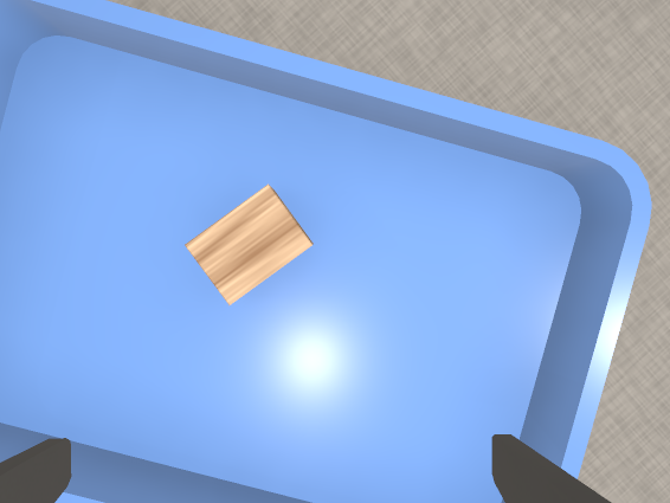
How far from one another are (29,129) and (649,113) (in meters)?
0.270

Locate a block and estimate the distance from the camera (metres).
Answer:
(249, 244), 0.169 metres

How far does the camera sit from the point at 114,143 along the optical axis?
7.49 inches

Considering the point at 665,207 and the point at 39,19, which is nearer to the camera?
the point at 39,19

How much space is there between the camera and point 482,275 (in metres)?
0.198

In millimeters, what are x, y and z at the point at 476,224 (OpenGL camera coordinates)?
(62, 12, -197)

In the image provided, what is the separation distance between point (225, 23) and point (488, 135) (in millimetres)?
121

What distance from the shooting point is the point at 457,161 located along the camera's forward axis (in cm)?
19.6

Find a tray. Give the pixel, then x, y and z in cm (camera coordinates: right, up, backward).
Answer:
(320, 361), at (-0.6, -4.8, -19.7)

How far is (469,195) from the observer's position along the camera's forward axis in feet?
0.646

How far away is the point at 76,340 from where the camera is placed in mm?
193

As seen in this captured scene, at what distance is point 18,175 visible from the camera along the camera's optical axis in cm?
18.9

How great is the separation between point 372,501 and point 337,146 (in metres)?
0.156

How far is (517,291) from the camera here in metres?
0.199

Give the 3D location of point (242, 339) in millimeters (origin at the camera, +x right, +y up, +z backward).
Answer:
(-40, -38, -196)

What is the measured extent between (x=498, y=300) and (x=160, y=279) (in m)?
0.148

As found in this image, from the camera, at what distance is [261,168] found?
0.633 ft
